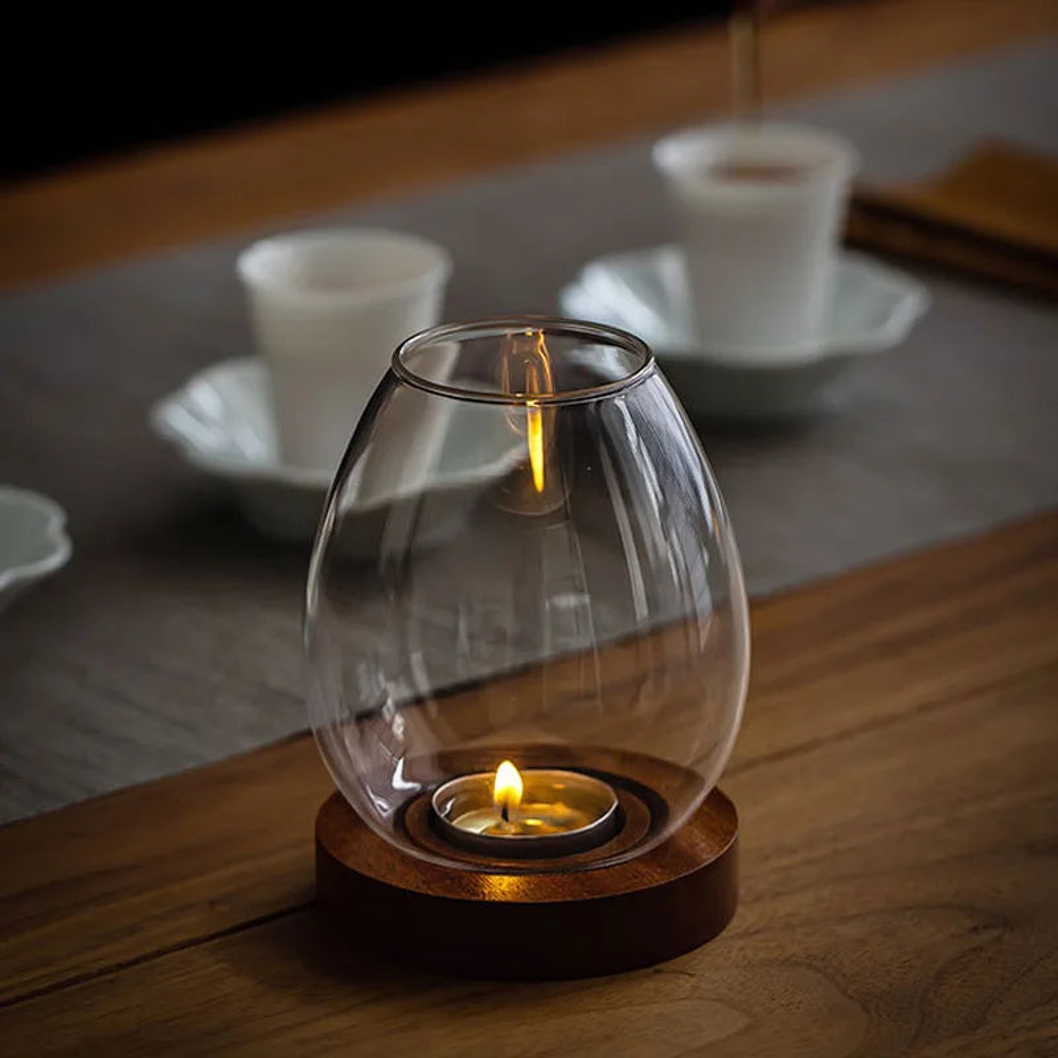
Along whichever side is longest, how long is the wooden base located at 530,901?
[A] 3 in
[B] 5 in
A
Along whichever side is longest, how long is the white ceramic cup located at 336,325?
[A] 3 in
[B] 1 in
A
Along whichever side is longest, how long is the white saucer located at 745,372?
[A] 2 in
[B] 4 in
B
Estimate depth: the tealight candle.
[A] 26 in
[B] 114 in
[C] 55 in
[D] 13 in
A
